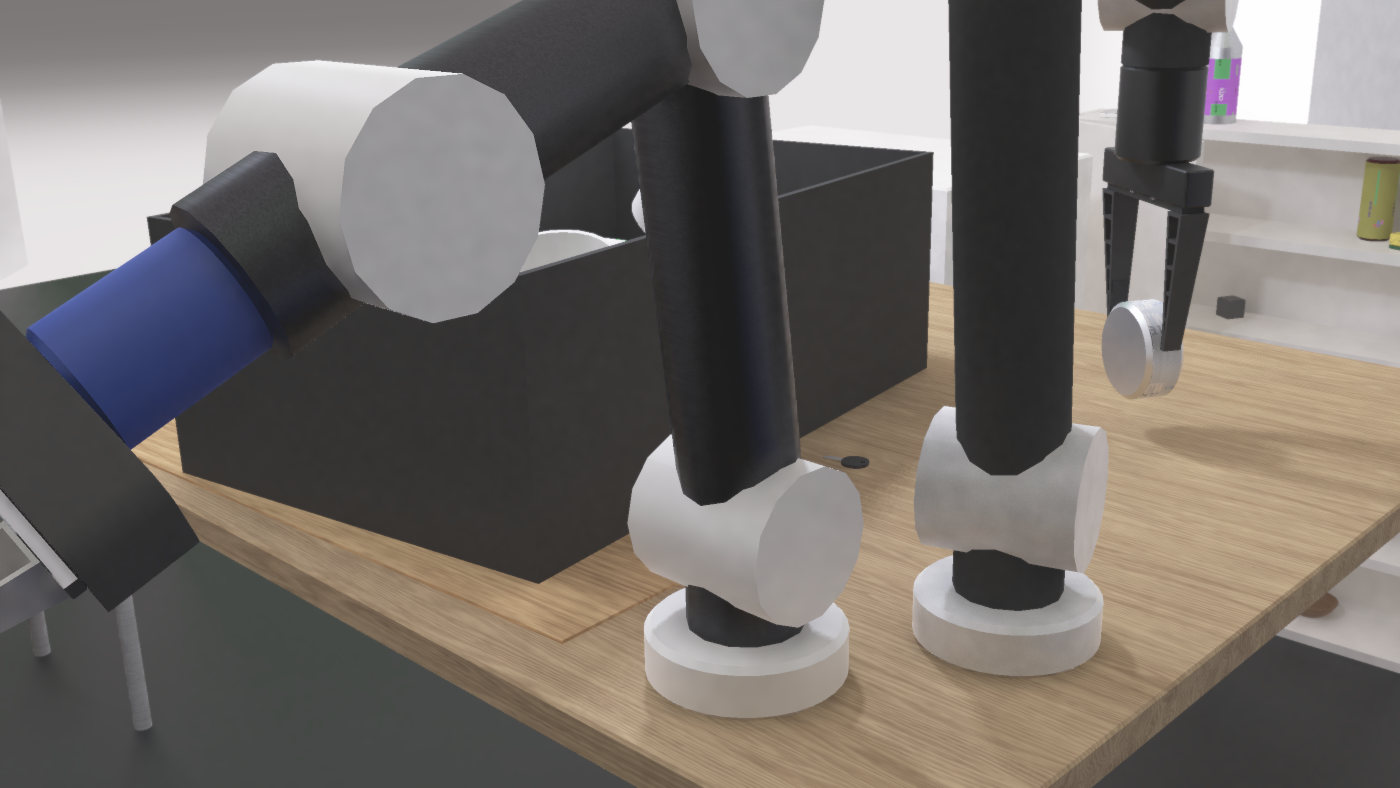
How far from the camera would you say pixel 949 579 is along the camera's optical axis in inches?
35.96

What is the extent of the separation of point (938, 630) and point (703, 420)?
21.5 centimetres

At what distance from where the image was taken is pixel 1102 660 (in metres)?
0.881

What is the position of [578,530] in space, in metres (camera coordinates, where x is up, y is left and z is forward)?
(-0.098, 0.087, 1.021)

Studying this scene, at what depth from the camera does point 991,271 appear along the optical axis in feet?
2.576

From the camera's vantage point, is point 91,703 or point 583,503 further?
point 91,703

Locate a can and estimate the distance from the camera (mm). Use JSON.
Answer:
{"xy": [1139, 351], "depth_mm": 1210}

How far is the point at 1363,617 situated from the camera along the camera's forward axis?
2.583m

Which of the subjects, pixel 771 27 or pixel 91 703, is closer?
pixel 771 27

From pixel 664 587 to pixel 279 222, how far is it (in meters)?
0.514

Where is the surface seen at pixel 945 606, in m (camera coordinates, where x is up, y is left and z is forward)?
(-0.131, -0.151, 0.878)

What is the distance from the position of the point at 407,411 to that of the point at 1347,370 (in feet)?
3.120

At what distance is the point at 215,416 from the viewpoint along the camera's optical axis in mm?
1163

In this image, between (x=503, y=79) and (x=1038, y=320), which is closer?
(x=503, y=79)

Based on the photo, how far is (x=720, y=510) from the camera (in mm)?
801

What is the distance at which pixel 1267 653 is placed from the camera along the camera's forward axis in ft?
8.200

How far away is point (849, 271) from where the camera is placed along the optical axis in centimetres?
128.9

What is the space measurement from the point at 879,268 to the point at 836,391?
0.415ft
